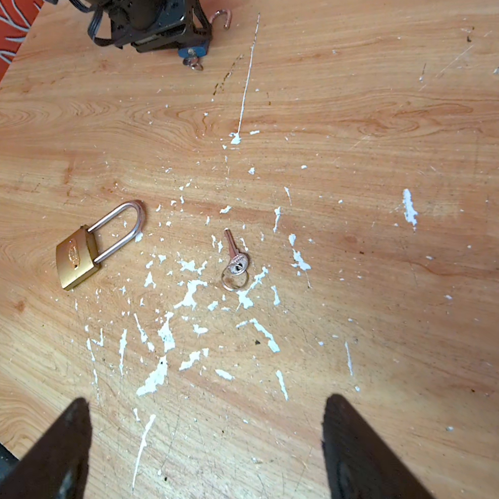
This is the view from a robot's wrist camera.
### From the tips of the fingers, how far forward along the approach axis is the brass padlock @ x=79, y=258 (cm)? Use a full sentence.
The gripper's remaining advance to be level with the brass padlock @ x=79, y=258 is 25.4 cm.

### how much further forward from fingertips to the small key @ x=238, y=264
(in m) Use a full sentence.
Ignoring sideways offset, the small key @ x=238, y=264 is ahead of the fingertips along the gripper's pointing direction by 0.192 m.

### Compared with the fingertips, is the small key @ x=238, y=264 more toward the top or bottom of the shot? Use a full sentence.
The small key @ x=238, y=264 is nearer the top of the shot than the fingertips.

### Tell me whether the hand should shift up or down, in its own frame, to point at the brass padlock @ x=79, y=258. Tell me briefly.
It's down.

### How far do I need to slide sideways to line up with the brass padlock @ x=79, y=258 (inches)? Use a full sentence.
The left/right gap between the gripper fingers and the brass padlock @ x=79, y=258 measures 5.4 in to the left.

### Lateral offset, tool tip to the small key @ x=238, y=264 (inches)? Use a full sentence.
The lateral move that lines the hand up with the small key @ x=238, y=264 is 1.2 in to the right.

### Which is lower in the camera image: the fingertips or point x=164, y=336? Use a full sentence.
The fingertips are lower in the camera image.

